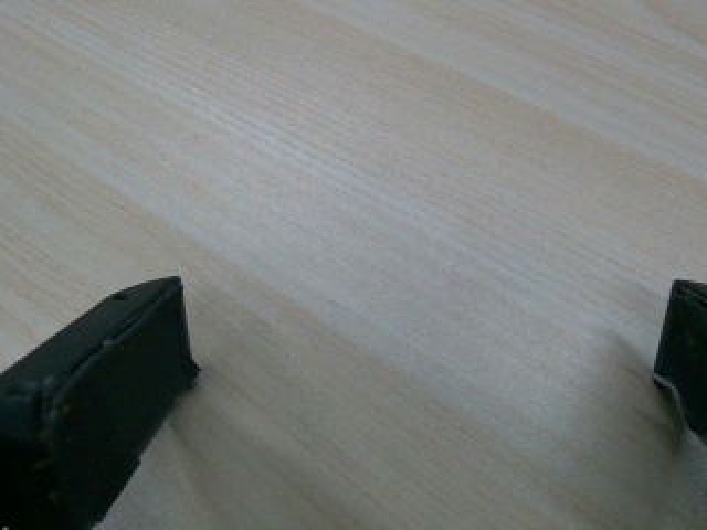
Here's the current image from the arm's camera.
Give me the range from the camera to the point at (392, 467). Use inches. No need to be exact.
4
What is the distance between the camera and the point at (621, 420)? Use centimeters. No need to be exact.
10
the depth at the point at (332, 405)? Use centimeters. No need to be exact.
11
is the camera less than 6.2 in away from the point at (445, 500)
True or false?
True.
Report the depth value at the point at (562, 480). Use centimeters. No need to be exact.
10
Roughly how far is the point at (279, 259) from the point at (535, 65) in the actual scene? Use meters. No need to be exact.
0.10
